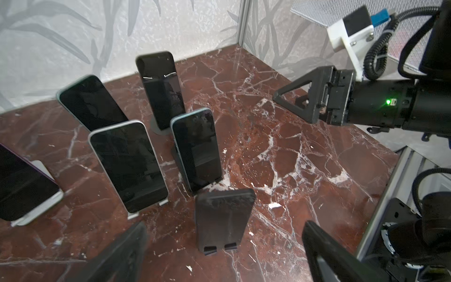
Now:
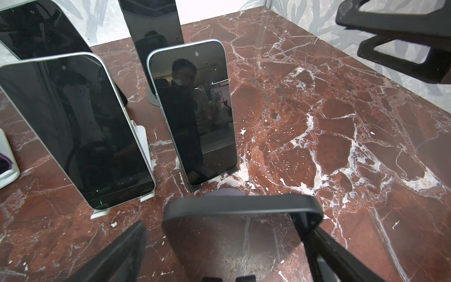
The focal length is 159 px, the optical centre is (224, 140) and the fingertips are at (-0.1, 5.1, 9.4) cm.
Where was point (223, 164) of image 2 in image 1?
[211, 176]
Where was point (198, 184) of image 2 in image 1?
[196, 191]
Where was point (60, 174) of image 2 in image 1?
[94, 192]
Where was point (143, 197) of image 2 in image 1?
[161, 202]
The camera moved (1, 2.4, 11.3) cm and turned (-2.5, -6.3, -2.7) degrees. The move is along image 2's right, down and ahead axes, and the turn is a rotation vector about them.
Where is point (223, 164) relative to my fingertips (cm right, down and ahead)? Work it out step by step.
Match in image 1: (211, 176)
Lens distortion: small
Without the rotation = (211, 176) rotated by (2.5, 6.3, 2.7) degrees = (227, 168)
Parallax in x = 227 - 223 = 4 px, too small to triangulate
Depth: about 20.7 cm
Right of the camera = (x - centre x) * depth / focal length = (223 - 224) * 20.7 / 159 = -0.1 cm
Down from the camera = (y - centre y) * depth / focal length = (164 - 140) * 20.7 / 159 = 3.1 cm
From the fingertips = (right, down, depth) - fingertips = (-0.1, 3.1, 20.7) - (-0.1, 5.1, 9.4) = (0.0, -2.0, 11.3) cm
Between the fingers? no
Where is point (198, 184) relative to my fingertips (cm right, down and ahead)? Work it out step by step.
Match in image 1: (196, 191)
Lens distortion: small
Without the rotation = (196, 191) rotated by (2.5, 6.3, 2.7) degrees = (212, 182)
Parallax in x = 212 - 198 = 14 px
Pixels from centre = 212 - 224 = -12 px
Depth = (focal length * move right - pixels from centre * move ahead) / parallax = (159 * 1 - (-12) * 11.3) / 14 = (159 - (-135.6)) / 14 = 294.6 / 14 = 21.0 cm
Right of the camera: about -3.4 cm
Down from the camera: about 5.5 cm
From the fingertips = (right, down, depth) - fingertips = (-3.4, 5.5, 21.0) - (-0.1, 5.1, 9.4) = (-3.3, 0.4, 11.6) cm
Between the fingers? no
